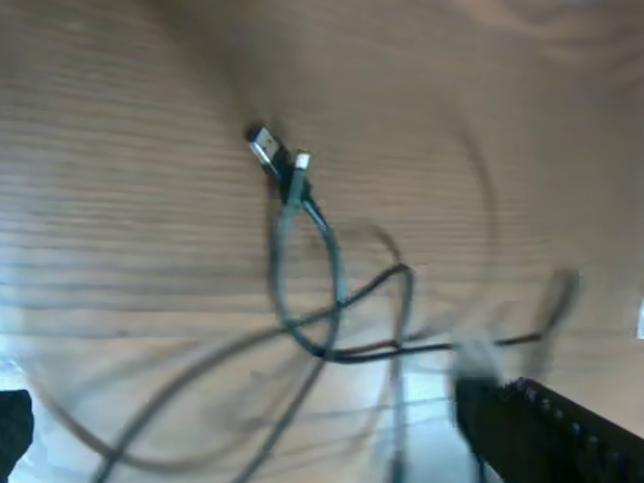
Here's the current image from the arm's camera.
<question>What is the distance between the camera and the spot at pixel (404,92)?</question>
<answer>Somewhere near 11 inches.</answer>
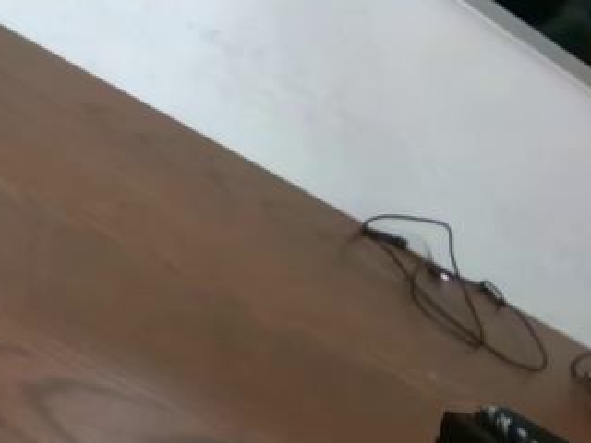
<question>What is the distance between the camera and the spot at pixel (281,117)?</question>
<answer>Somewhere near 37 inches.</answer>
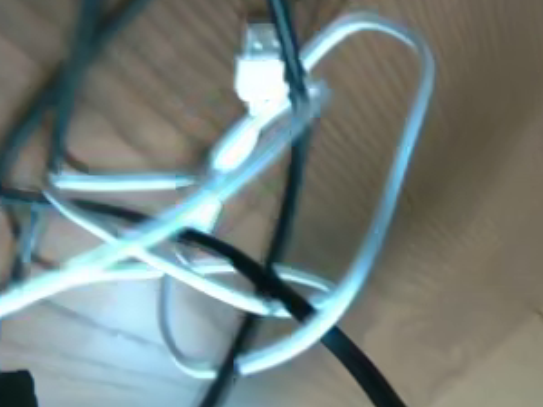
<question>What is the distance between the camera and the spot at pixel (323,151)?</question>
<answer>Somewhere near 9 inches.</answer>
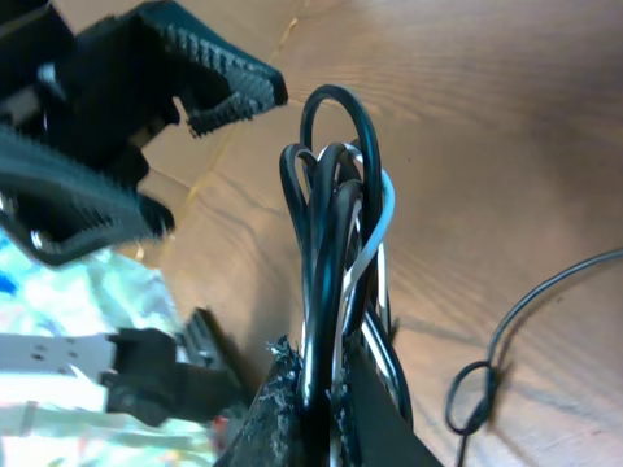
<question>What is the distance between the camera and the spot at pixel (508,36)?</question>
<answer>Somewhere near 17 inches.</answer>
